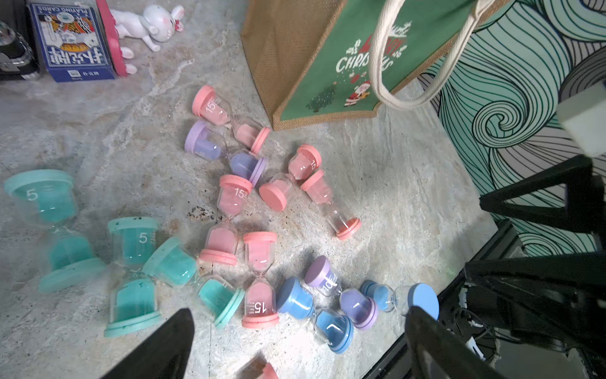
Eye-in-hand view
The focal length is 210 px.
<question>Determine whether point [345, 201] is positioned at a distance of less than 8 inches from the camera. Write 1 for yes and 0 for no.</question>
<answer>0</answer>
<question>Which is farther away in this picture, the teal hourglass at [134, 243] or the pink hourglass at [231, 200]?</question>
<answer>The pink hourglass.</answer>
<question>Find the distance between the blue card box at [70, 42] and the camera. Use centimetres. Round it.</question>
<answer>About 25 centimetres.</answer>
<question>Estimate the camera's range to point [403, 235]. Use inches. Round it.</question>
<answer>About 16 inches.</answer>
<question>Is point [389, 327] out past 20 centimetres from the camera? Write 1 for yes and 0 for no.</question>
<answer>1</answer>
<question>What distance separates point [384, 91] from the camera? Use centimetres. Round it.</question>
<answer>About 23 centimetres.</answer>
